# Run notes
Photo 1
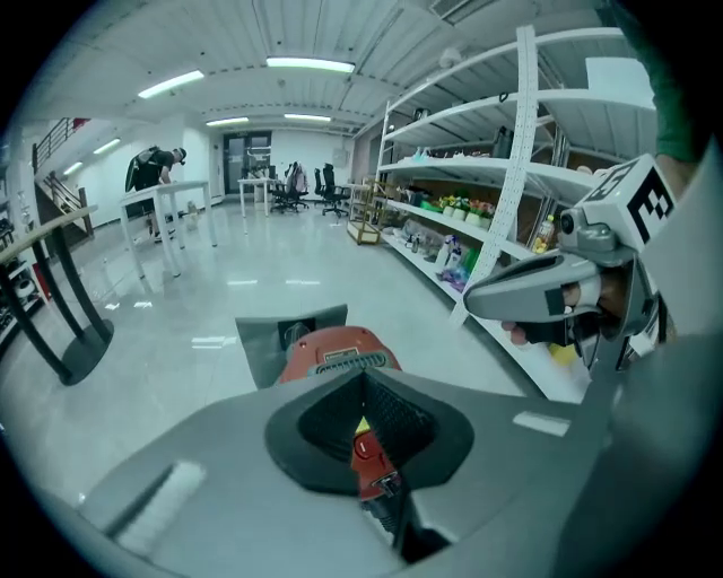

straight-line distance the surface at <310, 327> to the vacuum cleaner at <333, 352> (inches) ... 5
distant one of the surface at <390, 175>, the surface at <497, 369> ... surface at <390, 175>
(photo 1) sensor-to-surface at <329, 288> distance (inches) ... 48
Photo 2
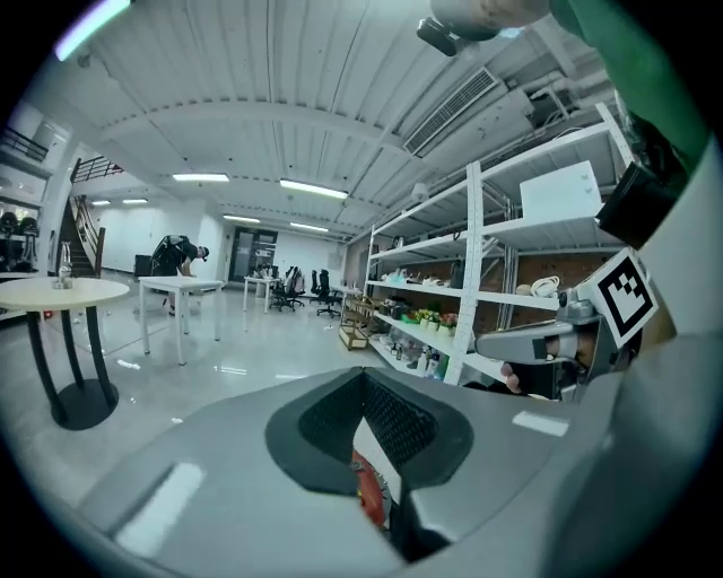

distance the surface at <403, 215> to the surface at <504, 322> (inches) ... 62
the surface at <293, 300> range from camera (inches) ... 193
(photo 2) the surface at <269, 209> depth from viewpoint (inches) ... 182
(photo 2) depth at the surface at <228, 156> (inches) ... 82
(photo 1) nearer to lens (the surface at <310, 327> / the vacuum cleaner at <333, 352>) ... vacuum cleaner at <333, 352>
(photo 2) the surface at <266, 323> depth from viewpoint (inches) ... 113
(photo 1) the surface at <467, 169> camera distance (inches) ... 38
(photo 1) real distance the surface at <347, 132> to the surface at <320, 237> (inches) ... 186
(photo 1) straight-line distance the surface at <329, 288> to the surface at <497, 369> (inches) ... 47
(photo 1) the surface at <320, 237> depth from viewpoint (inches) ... 88
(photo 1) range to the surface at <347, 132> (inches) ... 170
